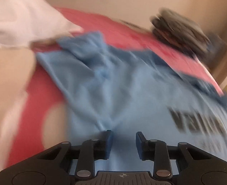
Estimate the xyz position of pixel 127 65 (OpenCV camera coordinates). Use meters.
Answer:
(0.033, -0.062, 0.306)

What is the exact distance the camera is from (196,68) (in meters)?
0.573

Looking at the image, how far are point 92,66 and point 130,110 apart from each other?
0.105 meters

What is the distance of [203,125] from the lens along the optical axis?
0.839 ft

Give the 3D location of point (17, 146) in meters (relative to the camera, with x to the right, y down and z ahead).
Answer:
(-0.109, 0.056, 0.113)

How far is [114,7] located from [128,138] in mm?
1421

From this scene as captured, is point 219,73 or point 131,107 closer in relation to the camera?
point 131,107

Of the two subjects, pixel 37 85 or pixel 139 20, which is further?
pixel 139 20

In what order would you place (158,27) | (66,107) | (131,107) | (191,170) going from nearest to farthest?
(191,170)
(66,107)
(131,107)
(158,27)

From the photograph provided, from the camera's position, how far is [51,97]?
0.178 meters

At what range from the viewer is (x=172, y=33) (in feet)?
1.679

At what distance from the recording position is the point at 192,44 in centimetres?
53.1

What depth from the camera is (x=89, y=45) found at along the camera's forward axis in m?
0.262

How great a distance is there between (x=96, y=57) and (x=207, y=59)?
159.1cm

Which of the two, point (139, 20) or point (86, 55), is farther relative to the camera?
point (139, 20)

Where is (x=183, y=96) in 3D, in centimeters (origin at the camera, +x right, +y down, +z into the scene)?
(17.8, 0.9, 31.2)

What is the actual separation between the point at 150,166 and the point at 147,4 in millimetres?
1494

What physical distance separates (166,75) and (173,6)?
4.269 ft

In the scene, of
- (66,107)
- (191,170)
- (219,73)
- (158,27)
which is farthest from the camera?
(219,73)

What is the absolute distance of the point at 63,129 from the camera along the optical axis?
153 millimetres

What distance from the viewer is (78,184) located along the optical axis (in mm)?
53

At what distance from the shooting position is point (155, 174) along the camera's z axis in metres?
0.060

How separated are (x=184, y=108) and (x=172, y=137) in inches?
4.09
